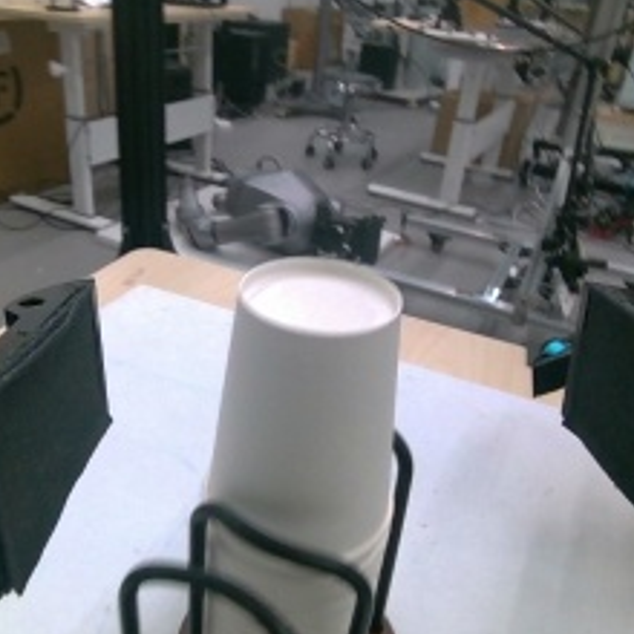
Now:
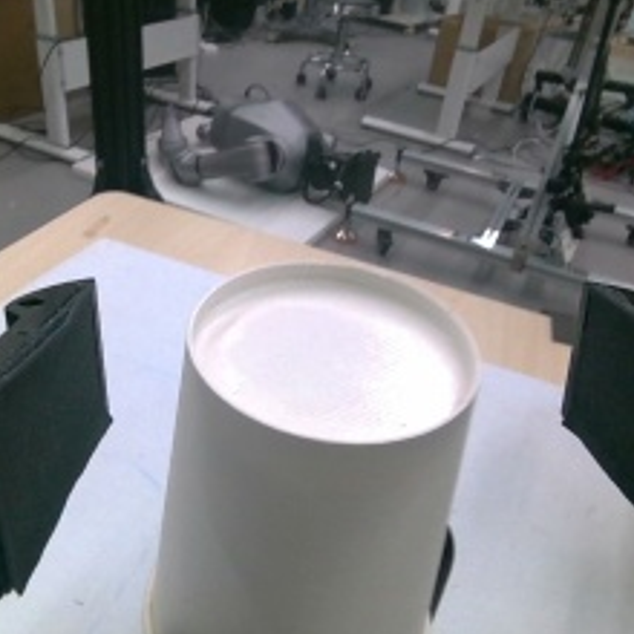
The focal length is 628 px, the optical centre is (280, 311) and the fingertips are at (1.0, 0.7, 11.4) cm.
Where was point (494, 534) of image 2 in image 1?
[467, 505]
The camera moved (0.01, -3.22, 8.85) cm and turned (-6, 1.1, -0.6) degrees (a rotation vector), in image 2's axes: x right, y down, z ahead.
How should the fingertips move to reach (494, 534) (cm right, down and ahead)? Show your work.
In image 1: (467, 505)
Lens distortion: small
Corrected for the turn = (467, 505) rotated by (6, -1.1, 0.6) degrees = (448, 436)
Shift in y = 436 - 534 = -98 px
Pixels from centre = 436 - 311 = 125 px
Depth = (focal length * move down - pixels from centre * move ahead) / shift = (628 * (-3.22) - 125 * 8.85) / (-98) = (-2022.16 - 1106.25) / (-98) = -3128.41 / (-98) = 31.9 cm
Right of the camera = (x - centre x) * depth / focal length = (494 - 280) * 31.9 / 628 = 10.9 cm
Down from the camera = (y - centre y) * depth / focal length = (534 - 311) * 31.9 / 628 = 11.3 cm
Offset = (right, down, depth) - fingertips = (10.9, 11.3, 31.9) - (1.0, 0.7, 11.4) = (9.9, 10.6, 20.5) cm
Between the fingers? no
